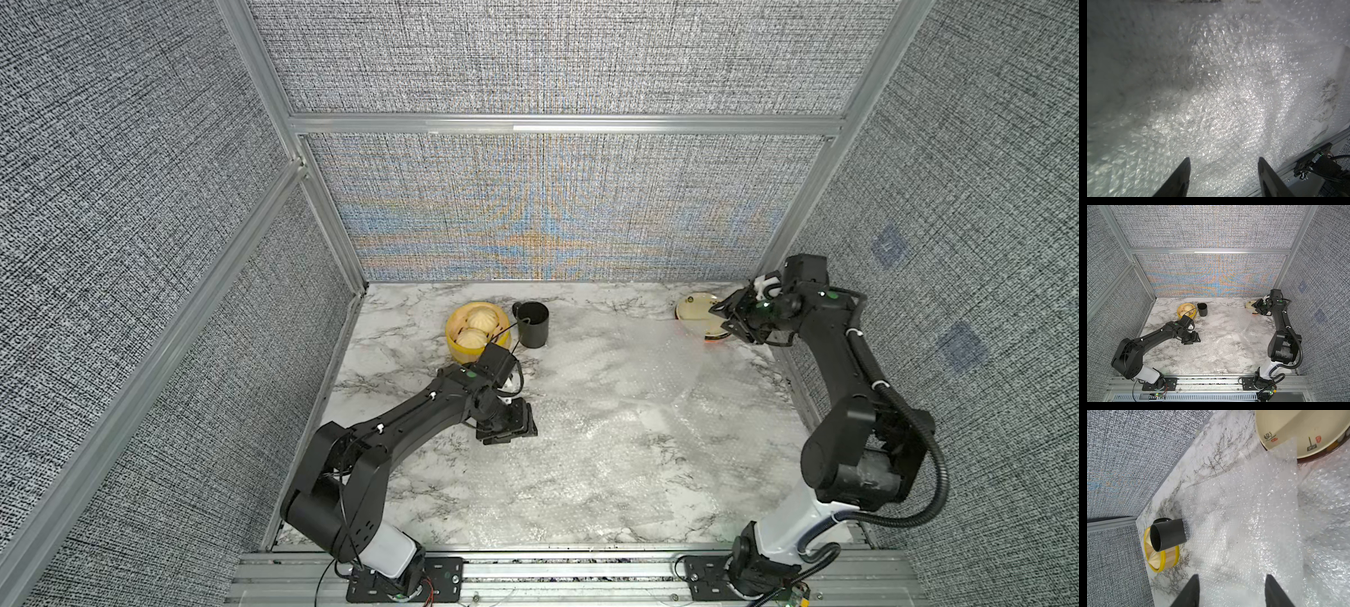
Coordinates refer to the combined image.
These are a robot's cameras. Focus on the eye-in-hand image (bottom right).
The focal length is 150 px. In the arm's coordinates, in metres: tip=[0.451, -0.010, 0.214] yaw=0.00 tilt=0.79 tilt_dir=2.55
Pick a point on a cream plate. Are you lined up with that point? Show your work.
Cream plate: at (1311, 411)
Spot straight below the gripper: (1308, 528)
Error right in the picture ~ 0.002 m
Error up in the picture ~ 0.173 m
Picture right, in the arm's axes = (cos(yaw), sin(yaw)) = (cos(0.00), sin(0.00)) = (1.000, 0.000)
Picture up, in the arm's axes = (-sin(yaw), cos(yaw)) = (0.000, 1.000)
Move = error right * picture right + error up * picture up = 0.002 * (1.000, 0.000) + 0.173 * (0.000, 1.000) = (0.002, 0.173) m
Target = tip + move = (0.451, -0.010) + (0.002, 0.173) = (0.453, 0.163) m
Length of the move = sqrt(0.002**2 + 0.173**2) = 0.173 m
Lined up (within 0.02 m)? 0.173 >= 0.02, so no
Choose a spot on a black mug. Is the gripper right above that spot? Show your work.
Black mug: at (1170, 537)
Spot straight below the gripper: (1308, 528)
Error right in the picture ~ -0.363 m
Error up in the picture ~ -0.073 m
Picture right, in the arm's axes = (cos(yaw), sin(yaw)) = (cos(0.00), sin(0.00)) = (1.000, 0.000)
Picture up, in the arm's axes = (-sin(yaw), cos(yaw)) = (0.000, 1.000)
Move = error right * picture right + error up * picture up = -0.363 * (1.000, 0.000) + (-0.073) * (0.000, 1.000) = (-0.363, -0.073) m
Target = tip + move = (0.451, -0.010) + (-0.363, -0.073) = (0.088, -0.083) m
Length of the move = sqrt((-0.363)**2 + (-0.073)**2) = 0.370 m
Lined up (within 0.02 m)? 0.370 >= 0.02, so no
